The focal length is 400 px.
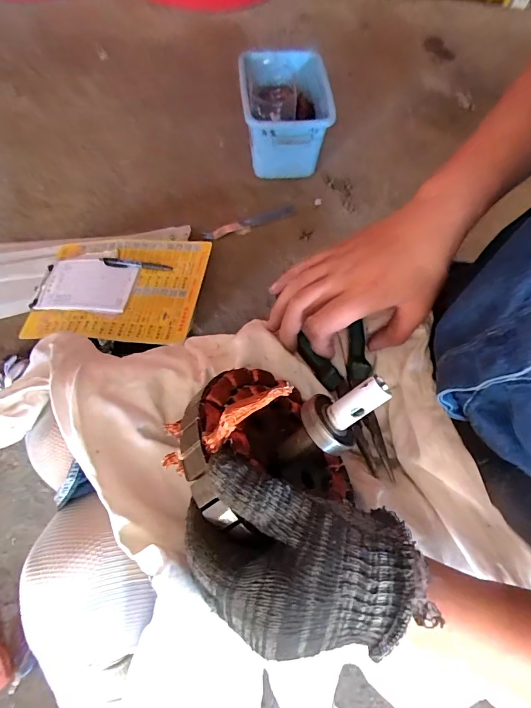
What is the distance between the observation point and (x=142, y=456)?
282 millimetres

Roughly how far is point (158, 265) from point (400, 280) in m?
0.506

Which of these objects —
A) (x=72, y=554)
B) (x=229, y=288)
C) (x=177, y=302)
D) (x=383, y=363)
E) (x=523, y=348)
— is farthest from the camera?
(x=229, y=288)

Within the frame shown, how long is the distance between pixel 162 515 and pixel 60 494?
74 mm

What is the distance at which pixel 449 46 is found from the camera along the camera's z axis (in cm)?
123.4

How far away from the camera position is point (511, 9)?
1329 mm

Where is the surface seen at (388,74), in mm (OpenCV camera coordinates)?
(356, -812, 1168)

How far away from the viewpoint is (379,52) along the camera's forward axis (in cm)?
120.0

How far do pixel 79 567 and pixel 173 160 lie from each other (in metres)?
1.010

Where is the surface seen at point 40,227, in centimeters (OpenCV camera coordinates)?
(-48.6, -27.3, 86.9)

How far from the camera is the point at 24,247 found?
83.0 centimetres

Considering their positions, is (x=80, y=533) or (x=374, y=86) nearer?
(x=80, y=533)

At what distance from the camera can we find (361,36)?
4.076 ft

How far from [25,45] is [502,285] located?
147.9 cm

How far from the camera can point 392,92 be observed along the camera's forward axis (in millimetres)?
1141

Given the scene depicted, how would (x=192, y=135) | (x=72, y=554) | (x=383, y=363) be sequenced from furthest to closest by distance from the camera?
1. (x=192, y=135)
2. (x=383, y=363)
3. (x=72, y=554)

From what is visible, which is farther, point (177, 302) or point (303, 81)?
point (303, 81)

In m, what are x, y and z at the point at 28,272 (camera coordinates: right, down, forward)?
(-0.465, -0.159, 0.791)

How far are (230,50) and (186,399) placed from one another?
145.2 centimetres

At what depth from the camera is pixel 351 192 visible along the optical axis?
0.970 m

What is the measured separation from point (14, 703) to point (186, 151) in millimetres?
1123

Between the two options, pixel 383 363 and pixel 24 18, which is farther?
pixel 24 18

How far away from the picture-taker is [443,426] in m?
0.302
